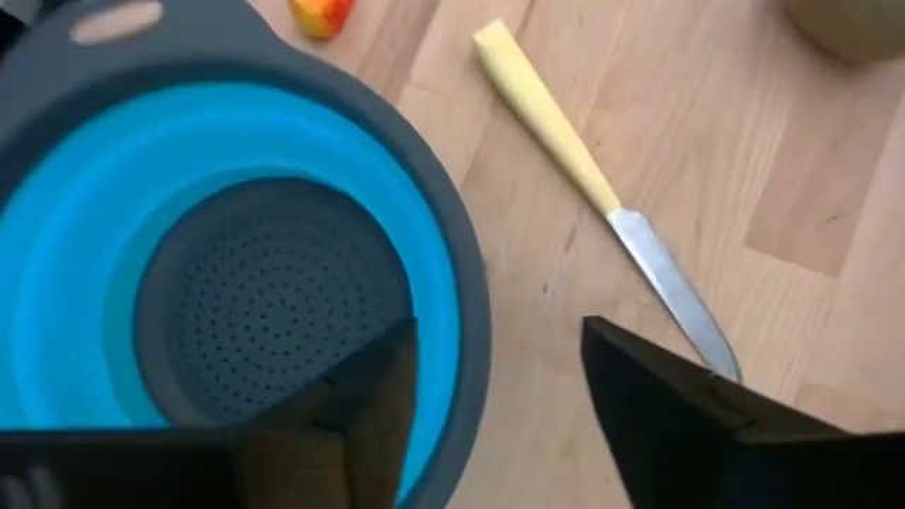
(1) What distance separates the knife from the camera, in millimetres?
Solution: The knife sits 222 mm from the camera.
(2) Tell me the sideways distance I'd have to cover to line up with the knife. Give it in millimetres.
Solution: The side-to-side move that centers the gripper on the knife is 14 mm right.
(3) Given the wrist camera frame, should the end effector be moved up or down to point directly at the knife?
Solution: In the gripper's camera frame, the direction toward the knife is up.
